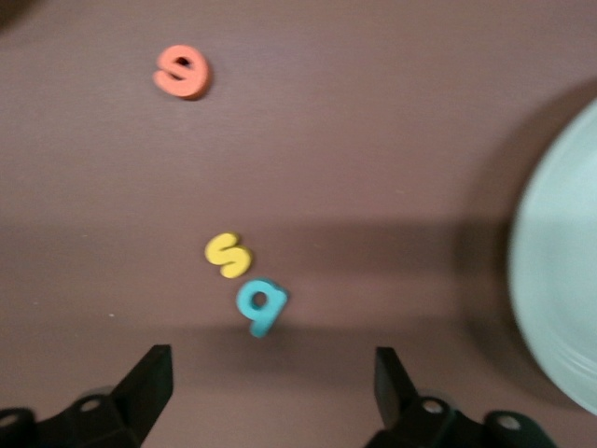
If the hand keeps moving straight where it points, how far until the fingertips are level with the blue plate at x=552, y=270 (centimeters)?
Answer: 3.6
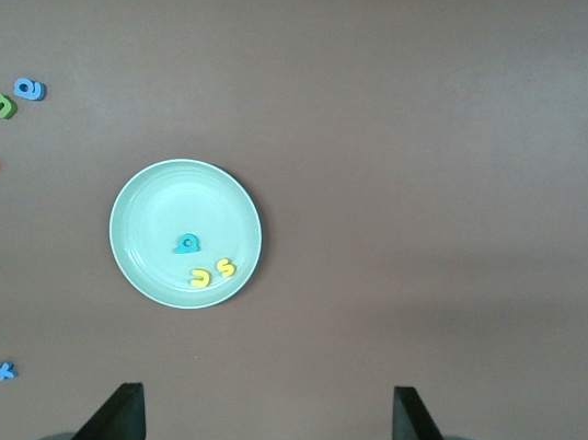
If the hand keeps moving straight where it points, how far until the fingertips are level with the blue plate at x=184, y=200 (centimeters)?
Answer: 41.1
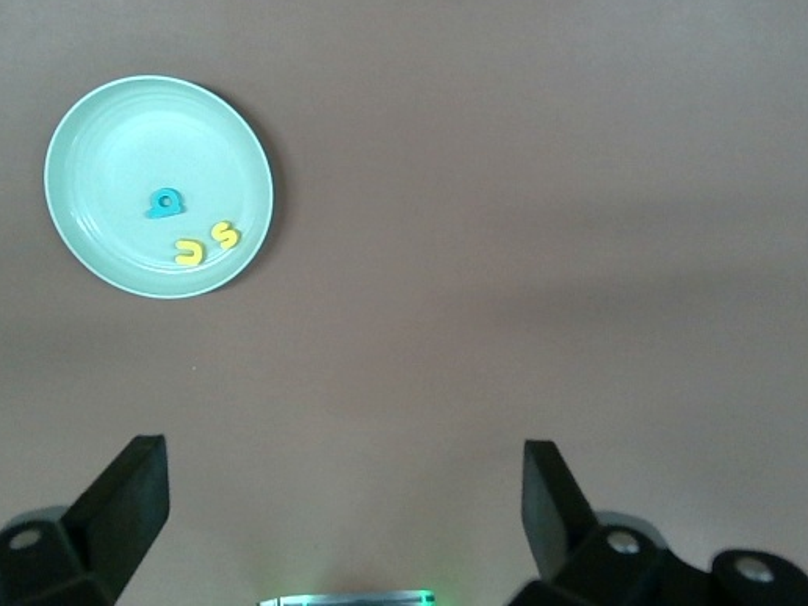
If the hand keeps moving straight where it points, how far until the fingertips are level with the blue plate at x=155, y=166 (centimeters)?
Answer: 39.4
